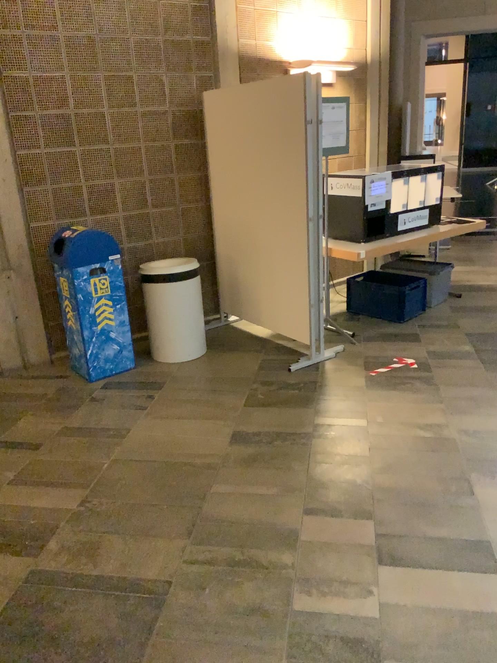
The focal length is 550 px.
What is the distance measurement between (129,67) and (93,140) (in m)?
0.61

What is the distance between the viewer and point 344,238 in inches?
175

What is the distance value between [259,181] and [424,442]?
7.15 ft

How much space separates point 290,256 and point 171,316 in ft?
3.20

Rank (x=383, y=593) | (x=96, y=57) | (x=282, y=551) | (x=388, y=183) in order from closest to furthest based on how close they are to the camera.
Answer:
(x=383, y=593) < (x=282, y=551) < (x=96, y=57) < (x=388, y=183)

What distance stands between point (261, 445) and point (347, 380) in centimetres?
95

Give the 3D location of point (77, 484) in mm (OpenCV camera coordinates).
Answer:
(-840, 792, 2725)

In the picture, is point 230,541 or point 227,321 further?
point 227,321

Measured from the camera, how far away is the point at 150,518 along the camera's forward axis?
8.03 feet

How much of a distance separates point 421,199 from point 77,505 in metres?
3.67

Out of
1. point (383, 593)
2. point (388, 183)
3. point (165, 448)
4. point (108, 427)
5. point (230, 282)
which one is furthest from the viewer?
point (230, 282)

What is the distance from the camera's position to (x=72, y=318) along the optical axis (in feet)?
13.0

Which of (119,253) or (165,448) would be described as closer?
(165,448)

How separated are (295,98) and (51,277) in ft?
7.06

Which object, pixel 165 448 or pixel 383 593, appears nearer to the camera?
pixel 383 593

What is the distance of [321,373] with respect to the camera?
3.81 meters

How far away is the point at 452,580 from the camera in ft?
6.56

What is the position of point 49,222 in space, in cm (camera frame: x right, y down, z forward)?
(-146, -75, 406)

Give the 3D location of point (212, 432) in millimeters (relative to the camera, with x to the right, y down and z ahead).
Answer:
(-201, 620, 3154)

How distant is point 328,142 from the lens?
4023 mm

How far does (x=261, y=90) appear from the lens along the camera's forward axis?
3.74 m

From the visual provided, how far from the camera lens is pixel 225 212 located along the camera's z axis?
14.8 ft

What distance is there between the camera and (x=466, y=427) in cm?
301
